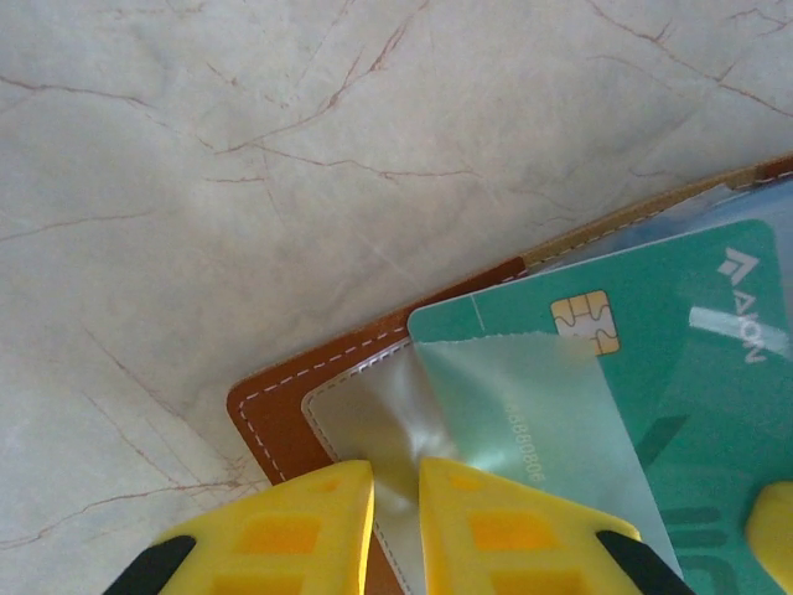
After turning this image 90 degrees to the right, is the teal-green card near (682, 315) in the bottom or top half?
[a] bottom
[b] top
a
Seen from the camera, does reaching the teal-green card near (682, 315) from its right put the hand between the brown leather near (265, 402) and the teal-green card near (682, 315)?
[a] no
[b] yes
a
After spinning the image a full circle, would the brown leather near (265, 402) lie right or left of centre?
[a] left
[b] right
a
